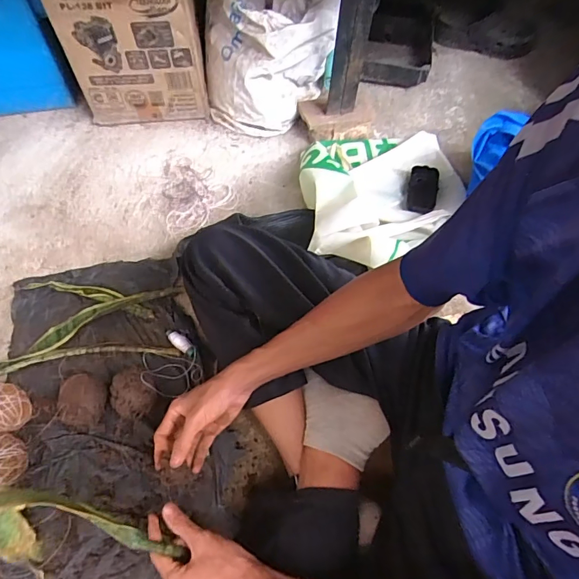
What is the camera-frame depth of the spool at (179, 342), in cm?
66.6
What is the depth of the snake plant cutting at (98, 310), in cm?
69.8
